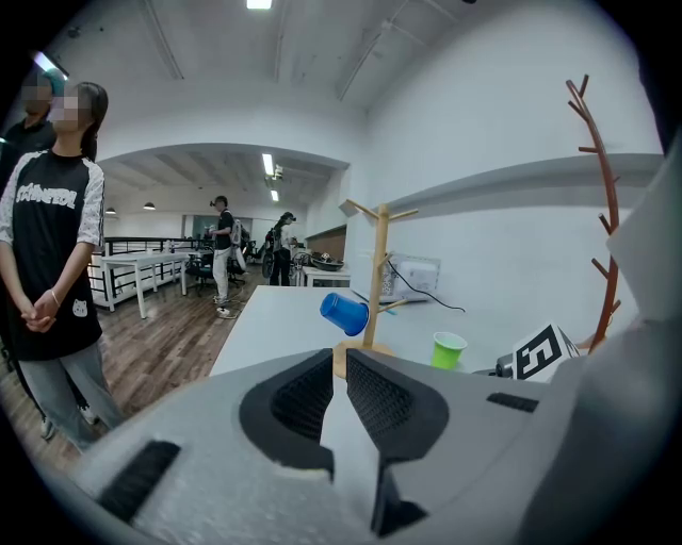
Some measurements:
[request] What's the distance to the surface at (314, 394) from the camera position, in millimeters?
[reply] 80
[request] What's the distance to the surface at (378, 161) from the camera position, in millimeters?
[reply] 1575
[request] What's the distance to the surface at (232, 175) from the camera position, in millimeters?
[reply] 4076
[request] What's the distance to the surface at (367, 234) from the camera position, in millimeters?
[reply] 1956
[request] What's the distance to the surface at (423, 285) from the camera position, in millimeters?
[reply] 764
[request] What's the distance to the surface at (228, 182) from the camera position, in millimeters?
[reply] 4442
